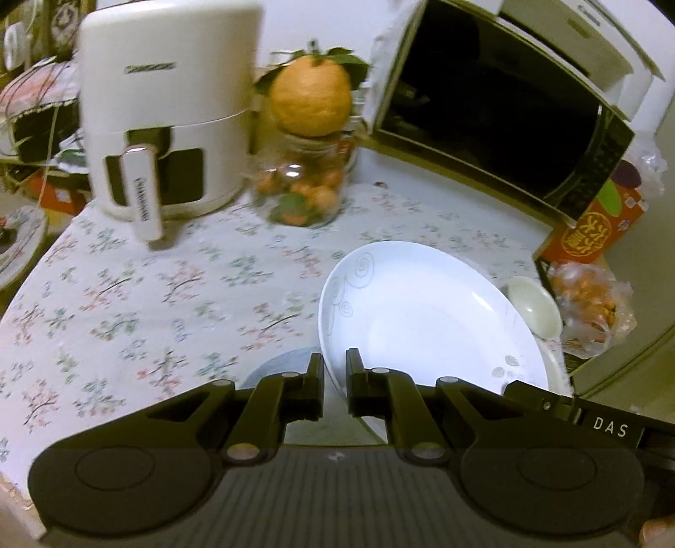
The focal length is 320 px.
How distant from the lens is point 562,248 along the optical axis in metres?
0.701

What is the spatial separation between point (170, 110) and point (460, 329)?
34.0 centimetres

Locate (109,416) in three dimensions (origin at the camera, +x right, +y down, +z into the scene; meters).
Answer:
(-0.202, 0.117, 0.209)

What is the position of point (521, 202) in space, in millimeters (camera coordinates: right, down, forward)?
(375, -169, 533)

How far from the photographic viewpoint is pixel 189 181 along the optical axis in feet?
1.099

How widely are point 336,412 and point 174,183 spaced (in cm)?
31.1

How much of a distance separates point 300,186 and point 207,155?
0.428 ft

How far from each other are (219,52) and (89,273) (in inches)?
11.25

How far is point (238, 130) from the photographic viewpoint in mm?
335

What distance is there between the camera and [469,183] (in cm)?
52.9

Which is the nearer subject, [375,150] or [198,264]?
[198,264]

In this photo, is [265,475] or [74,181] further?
[74,181]

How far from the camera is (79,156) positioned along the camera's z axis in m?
0.526

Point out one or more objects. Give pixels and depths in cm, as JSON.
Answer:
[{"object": "white plate", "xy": [426, 321], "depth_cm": 20.7}, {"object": "floral tablecloth", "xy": [139, 295], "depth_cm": 29.2}, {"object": "red box", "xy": [599, 224], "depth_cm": 60.2}, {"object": "black microwave", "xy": [506, 110], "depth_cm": 36.6}, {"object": "white air fryer", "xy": [165, 122], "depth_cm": 26.3}]

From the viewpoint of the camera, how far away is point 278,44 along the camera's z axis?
1.376 ft

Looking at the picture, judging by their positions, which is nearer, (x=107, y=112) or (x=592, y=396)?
(x=107, y=112)

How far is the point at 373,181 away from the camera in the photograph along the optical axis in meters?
0.557

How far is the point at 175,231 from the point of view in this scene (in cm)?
35.4
